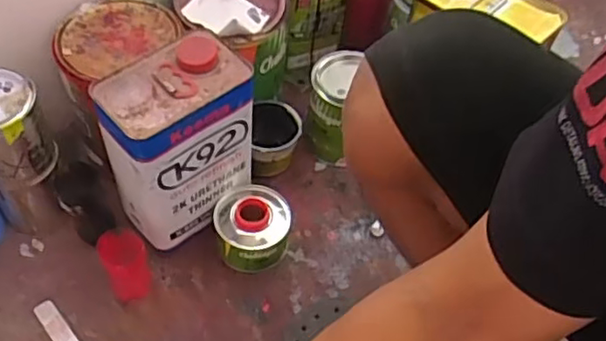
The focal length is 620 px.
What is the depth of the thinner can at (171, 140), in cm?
77.3
